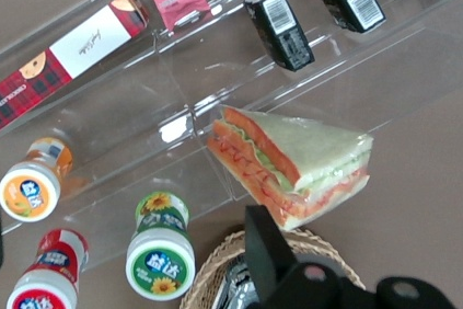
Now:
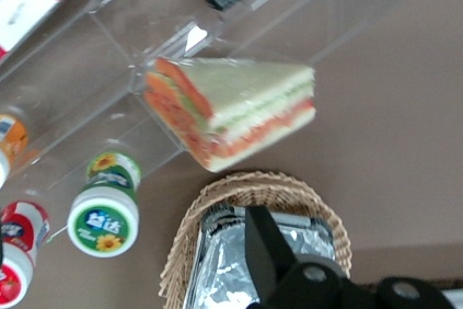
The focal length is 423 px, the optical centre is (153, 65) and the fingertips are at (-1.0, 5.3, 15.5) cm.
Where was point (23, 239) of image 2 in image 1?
[70, 269]
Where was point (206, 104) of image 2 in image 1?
[290, 165]
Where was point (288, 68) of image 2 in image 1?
[352, 135]
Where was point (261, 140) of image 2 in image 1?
[328, 204]
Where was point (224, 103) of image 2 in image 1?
[307, 166]
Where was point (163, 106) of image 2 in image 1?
[231, 157]
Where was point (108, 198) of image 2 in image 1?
[171, 242]
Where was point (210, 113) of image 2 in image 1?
[297, 174]
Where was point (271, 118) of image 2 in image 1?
[338, 183]
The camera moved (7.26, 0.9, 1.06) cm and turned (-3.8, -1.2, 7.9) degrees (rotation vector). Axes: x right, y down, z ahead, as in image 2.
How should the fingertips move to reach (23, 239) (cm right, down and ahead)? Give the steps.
In image 1: (70, 269)
Lens distortion: small
With the camera's turn undone = (70, 269) rotated by (3.8, 1.2, -7.9) degrees = (107, 243)
Shift in x = 107 - 23 = 84 px
Pixels from centre = 107 - 153 = -46 px
Depth = (focal length × move right - pixels from centre × move ahead) / shift = (423 × 7.26 - (-46) × 1.06) / 84 = (3070.98 - (-48.76)) / 84 = 3119.74 / 84 = 37.1 cm
Right of the camera ≈ -11.5 cm
Down from the camera ≈ 15.4 cm
From the fingertips = (right, down, depth) - fingertips = (-11.5, 15.4, 37.1) - (-1.0, 5.3, 15.5) = (-10.5, 10.1, 21.6) cm
Would the fingertips close on that exact spot? no
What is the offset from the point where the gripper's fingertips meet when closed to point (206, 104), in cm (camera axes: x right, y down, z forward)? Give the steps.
In image 1: (290, 165)
Lens distortion: small
With the camera's turn undone = (290, 165) rotated by (3.8, 1.2, -7.9) degrees = (309, 116)
Shift in x = 309 - 206 = 103 px
Pixels from centre = 309 - 153 = 156 px
Depth = (focal length × move right - pixels from centre × move ahead) / shift = (423 × 7.26 - 156 × 1.06) / 103 = (3070.98 - 165.36) / 103 = 2905.62 / 103 = 28.2 cm
Right of the camera = (x - centre x) × depth / focal length = (206 - 153) × 28.2 / 423 = 3.5 cm
Down from the camera = (y - centre y) × depth / focal length = (104 - 65) × 28.2 / 423 = 2.6 cm
From the fingertips = (right, down, depth) - fingertips = (3.5, 2.6, 28.2) - (-1.0, 5.3, 15.5) = (4.5, -2.7, 12.7) cm
Would the fingertips close on that exact spot? no
